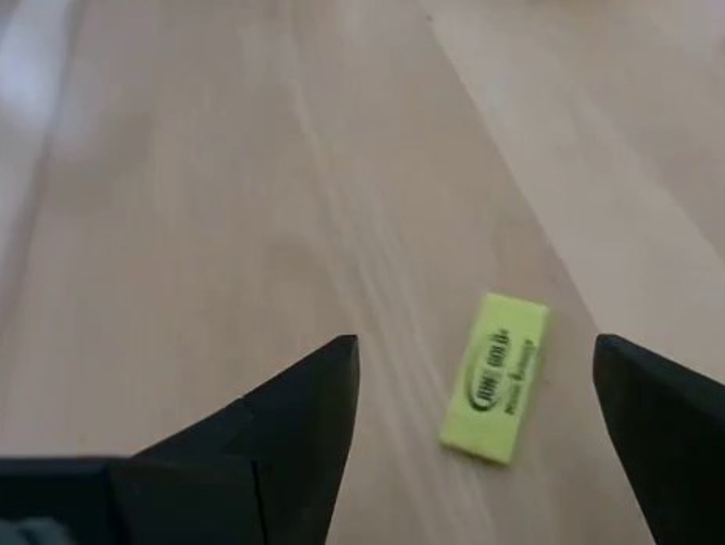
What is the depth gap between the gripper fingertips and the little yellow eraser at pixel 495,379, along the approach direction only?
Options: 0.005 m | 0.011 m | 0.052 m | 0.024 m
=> 0.024 m
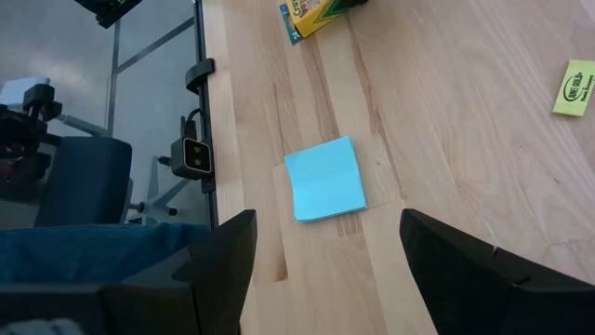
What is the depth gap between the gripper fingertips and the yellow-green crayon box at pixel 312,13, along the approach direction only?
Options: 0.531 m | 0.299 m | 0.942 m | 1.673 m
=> 0.299 m
